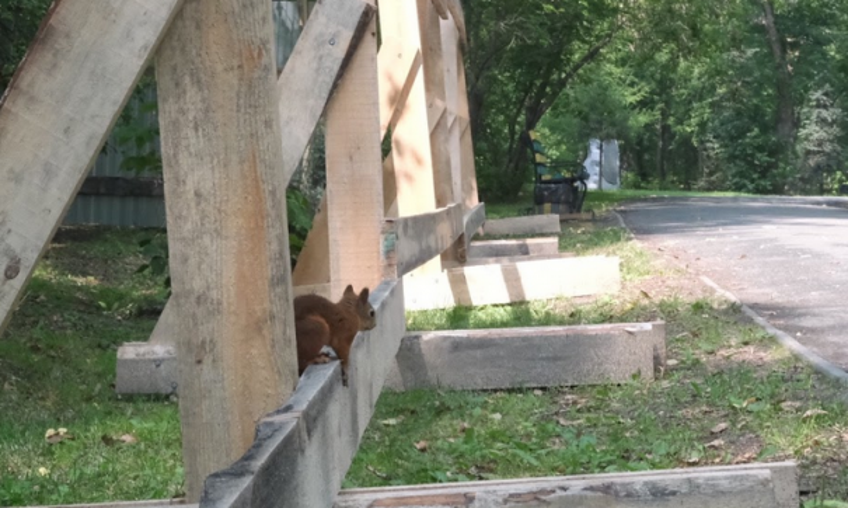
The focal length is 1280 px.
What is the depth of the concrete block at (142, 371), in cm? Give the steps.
Edges: (115, 369), (177, 370)
True size ≈ 29.0 cm
Size in the image = √((177 - 115)² + (370 - 369)²) = 62 px
Depth = focal length × true size / size in the image = 1280 × 29.0 / 62 = 598.7 cm
